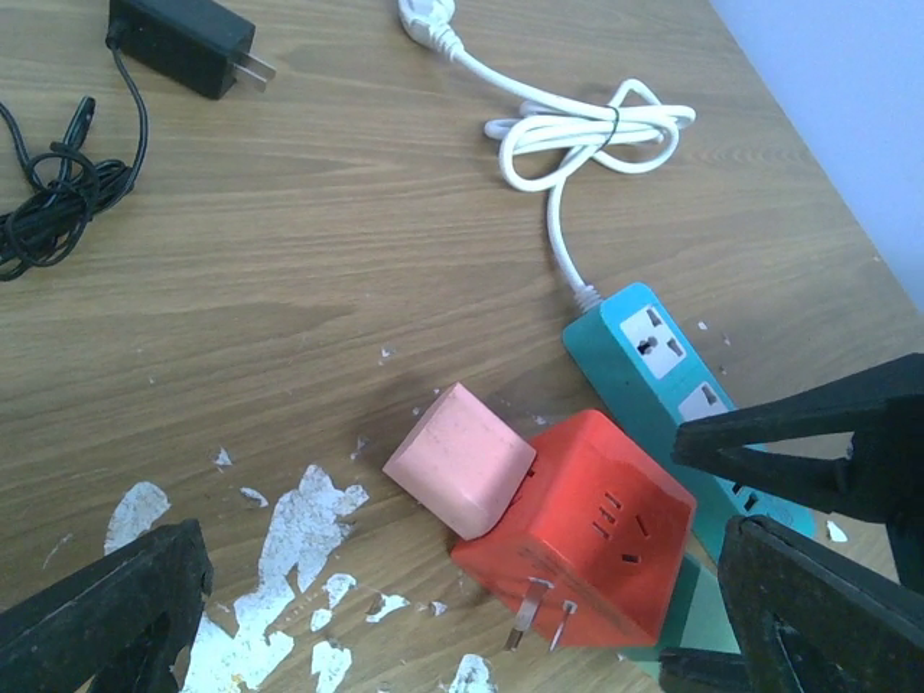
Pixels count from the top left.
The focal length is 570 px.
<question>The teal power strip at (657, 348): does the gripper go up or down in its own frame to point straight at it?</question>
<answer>down</answer>
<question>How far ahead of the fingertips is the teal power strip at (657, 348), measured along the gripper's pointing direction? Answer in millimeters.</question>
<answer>192 mm</answer>
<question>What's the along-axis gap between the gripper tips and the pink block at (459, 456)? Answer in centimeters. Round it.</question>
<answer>10 cm</answer>
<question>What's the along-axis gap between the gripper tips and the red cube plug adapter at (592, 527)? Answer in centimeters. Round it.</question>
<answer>7 cm</answer>
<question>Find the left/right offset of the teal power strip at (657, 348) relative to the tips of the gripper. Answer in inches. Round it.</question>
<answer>right by 4 in</answer>
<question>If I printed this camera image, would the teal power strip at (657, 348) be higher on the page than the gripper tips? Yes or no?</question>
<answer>yes</answer>
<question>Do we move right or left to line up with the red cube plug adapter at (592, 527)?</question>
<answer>right</answer>
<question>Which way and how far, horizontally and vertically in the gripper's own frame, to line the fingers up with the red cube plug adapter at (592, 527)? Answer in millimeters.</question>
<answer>right by 44 mm / down by 62 mm</answer>
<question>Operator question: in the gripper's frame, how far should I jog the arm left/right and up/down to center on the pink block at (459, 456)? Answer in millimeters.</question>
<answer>left by 1 mm / down by 49 mm</answer>
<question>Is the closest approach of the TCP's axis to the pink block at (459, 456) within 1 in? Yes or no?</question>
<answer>no</answer>
